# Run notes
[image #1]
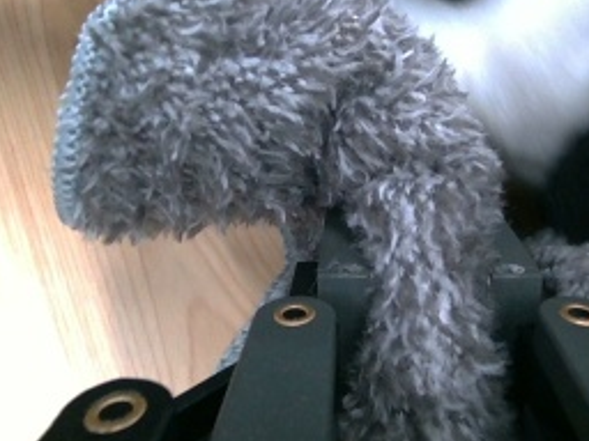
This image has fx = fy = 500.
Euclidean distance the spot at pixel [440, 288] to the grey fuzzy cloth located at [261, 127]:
43 mm
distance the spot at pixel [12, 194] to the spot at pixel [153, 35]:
98 mm
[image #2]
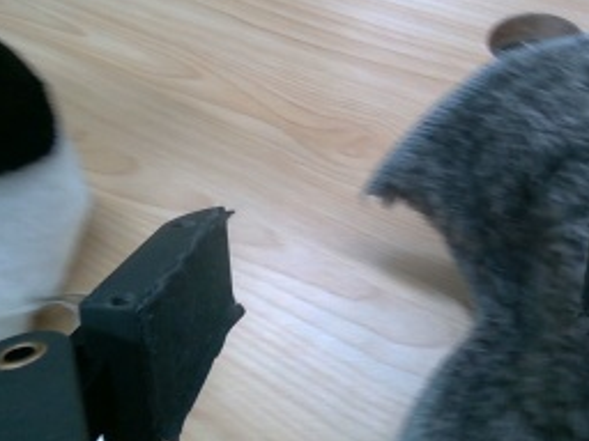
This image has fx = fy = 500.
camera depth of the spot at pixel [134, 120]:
270 mm
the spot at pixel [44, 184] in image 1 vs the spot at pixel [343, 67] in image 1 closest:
The spot at pixel [343, 67] in image 1
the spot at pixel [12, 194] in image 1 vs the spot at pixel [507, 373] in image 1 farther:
The spot at pixel [12, 194] in image 1
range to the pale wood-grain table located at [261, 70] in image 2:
272 mm
